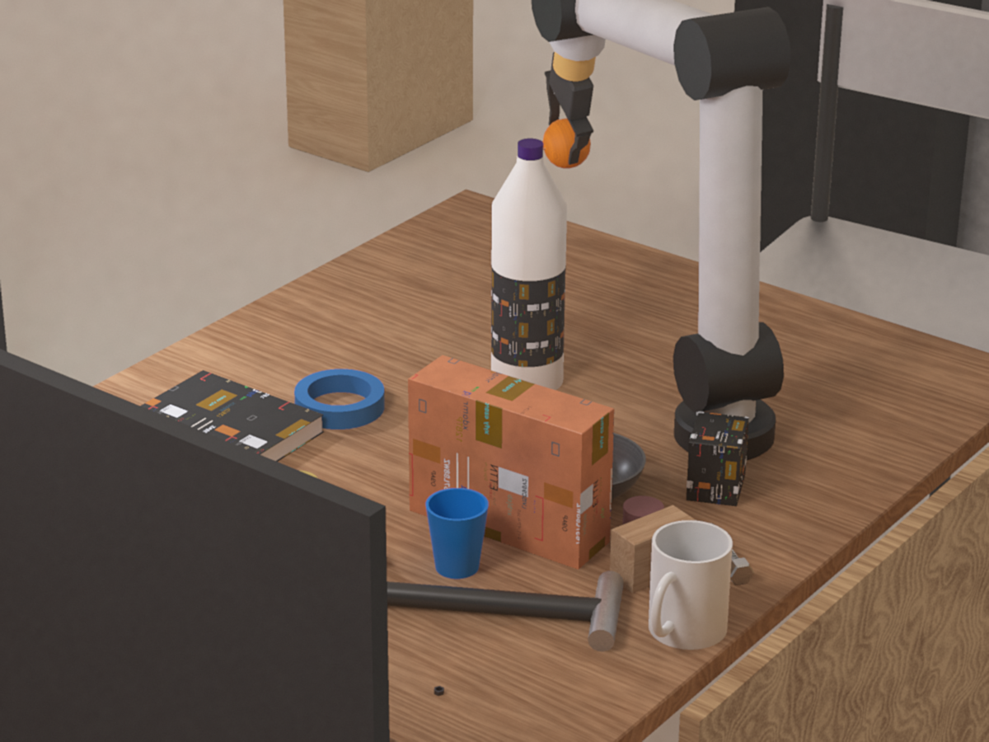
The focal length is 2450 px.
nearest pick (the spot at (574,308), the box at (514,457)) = box at (514,457)
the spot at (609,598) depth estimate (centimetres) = 252
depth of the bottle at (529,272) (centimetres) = 288
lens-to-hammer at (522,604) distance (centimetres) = 252
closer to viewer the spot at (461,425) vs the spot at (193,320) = spot at (461,425)
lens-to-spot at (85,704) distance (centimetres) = 221
